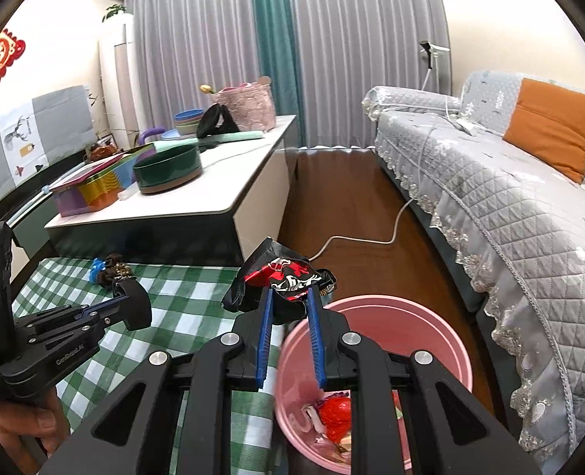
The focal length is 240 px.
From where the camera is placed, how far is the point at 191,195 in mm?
354

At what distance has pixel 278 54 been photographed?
60.10 inches

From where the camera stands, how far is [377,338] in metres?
0.346

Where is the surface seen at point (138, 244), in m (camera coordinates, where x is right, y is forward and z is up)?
(-0.264, 0.346, -0.011)

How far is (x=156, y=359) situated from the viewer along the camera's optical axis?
2.43 inches

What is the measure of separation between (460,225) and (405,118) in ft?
2.541

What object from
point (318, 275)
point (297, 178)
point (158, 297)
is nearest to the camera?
point (318, 275)

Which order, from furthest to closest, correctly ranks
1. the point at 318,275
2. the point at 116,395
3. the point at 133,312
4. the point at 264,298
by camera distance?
1. the point at 133,312
2. the point at 318,275
3. the point at 264,298
4. the point at 116,395

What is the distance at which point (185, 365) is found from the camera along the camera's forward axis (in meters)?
0.068

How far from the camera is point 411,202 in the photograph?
3.100 feet

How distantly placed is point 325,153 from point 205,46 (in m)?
1.535

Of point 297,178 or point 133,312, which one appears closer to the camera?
point 133,312

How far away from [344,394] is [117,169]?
634 millimetres

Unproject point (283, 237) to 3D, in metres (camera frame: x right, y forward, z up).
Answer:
(-0.035, 0.957, 0.002)

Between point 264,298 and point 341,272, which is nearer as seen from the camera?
point 264,298

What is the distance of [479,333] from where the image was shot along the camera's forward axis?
0.470m

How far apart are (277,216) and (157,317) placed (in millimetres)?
456

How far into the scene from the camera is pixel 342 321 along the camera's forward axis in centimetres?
9.3

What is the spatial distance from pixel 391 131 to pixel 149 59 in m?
2.297

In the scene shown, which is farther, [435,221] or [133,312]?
[435,221]

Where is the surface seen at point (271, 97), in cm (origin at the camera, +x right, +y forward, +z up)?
(-7.8, 77.2, 52.4)

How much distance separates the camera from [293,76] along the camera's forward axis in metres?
1.648

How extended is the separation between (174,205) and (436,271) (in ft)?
2.589
